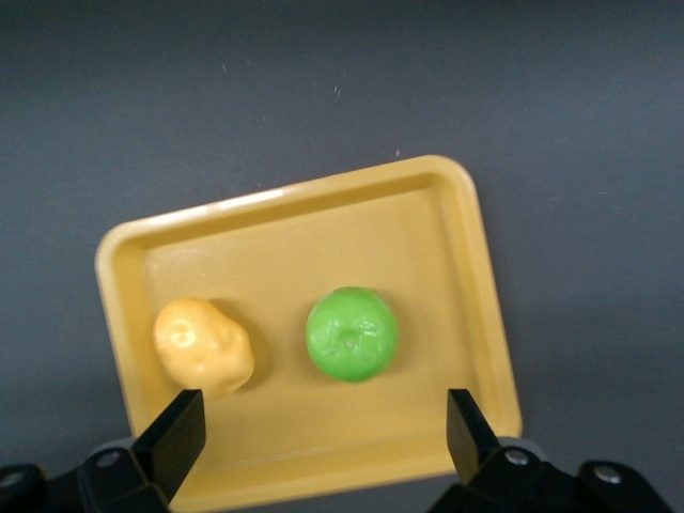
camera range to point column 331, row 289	36.5 cm
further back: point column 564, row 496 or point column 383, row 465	point column 383, row 465
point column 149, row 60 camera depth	36.9 cm
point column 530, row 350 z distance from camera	36.3 cm
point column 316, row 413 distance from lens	37.0 cm
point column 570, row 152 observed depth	35.6 cm
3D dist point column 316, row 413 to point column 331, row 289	11.2 cm
